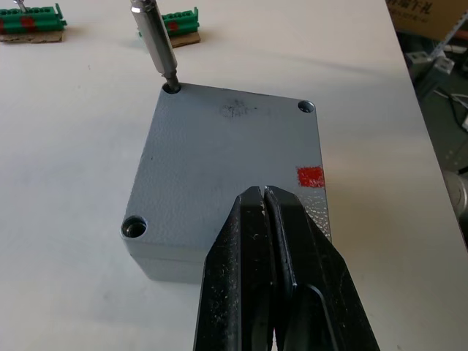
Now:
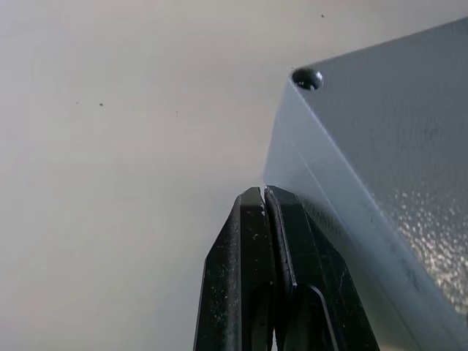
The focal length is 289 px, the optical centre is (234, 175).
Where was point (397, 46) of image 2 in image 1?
[157, 130]
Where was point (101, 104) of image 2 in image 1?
out of view
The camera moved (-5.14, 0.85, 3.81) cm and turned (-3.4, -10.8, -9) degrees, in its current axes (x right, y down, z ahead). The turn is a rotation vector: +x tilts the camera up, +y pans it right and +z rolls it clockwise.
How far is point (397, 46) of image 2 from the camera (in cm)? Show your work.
Same point in image 1: (157, 130)
Lens distortion: small
Without the rotation = (157, 130) rotated by (3.4, 10.8, 9) degrees = (222, 107)
Disparity in x = 222 − 397 = -175 px
Pixels from centre = 222 − 234 = -12 px
Depth = (focal length × move right − pixels from centre × move ahead) ÷ disparity = (289 × (-5.14) − (-12) × 3.81) ÷ (-175) = (-1485.46 − (-45.72)) ÷ (-175) = -1439.74 ÷ (-175) = 8.2 cm
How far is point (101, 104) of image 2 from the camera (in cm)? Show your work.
Same point in image 1: out of view, so can't triangulate
Depth ≈ 13.1 cm
